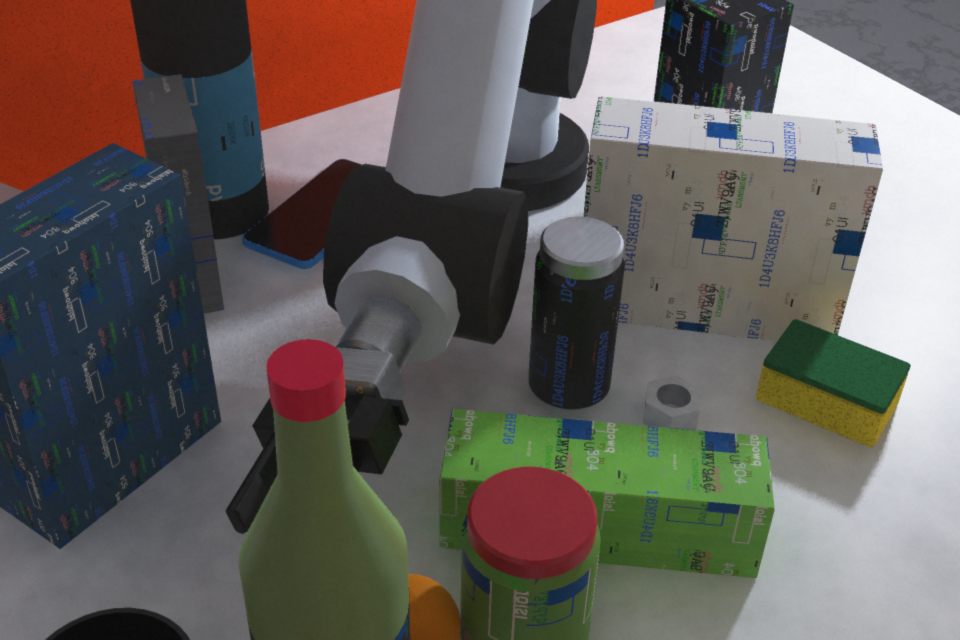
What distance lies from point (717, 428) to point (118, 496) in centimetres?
42.0

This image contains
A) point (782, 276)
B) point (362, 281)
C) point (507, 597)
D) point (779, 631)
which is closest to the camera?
point (507, 597)

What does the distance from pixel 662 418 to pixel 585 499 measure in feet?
0.67

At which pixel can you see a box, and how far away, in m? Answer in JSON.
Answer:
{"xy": [732, 213], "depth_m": 0.887}

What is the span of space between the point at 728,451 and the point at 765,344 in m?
0.20

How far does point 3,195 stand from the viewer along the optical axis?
39.55 inches

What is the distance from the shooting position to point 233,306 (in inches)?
38.42

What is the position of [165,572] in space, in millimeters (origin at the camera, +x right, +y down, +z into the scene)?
(-199, 160, 771)

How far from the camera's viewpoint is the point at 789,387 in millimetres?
877

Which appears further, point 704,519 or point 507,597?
point 704,519

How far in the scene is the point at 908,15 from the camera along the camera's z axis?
3205 mm

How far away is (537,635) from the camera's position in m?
0.68

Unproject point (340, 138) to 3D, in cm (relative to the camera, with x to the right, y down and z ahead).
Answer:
(-13.5, -17.5, 117.5)

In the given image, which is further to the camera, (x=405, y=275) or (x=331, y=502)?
(x=405, y=275)

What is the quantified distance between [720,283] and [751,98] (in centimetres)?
17.6

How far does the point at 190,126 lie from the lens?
0.87m

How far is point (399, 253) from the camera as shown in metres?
0.80

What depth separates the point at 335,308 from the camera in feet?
2.83
